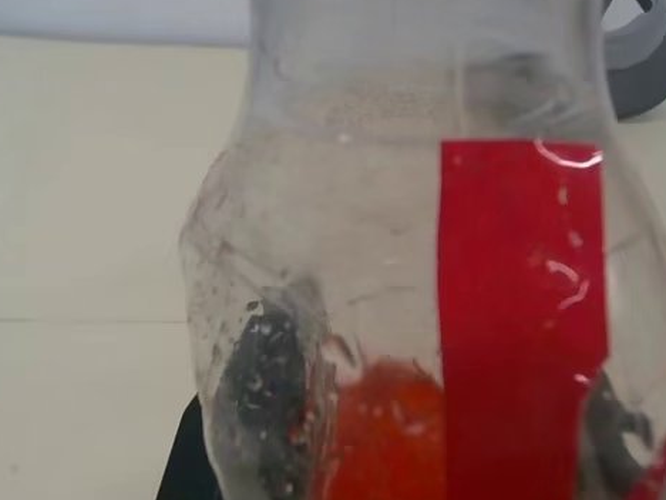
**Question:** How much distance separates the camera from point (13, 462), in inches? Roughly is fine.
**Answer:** 7 in.

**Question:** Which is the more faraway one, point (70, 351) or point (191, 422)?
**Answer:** Point (70, 351).

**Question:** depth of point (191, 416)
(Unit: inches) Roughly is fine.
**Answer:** 3 in.

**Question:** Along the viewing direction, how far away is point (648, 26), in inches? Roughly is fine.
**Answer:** 15 in.

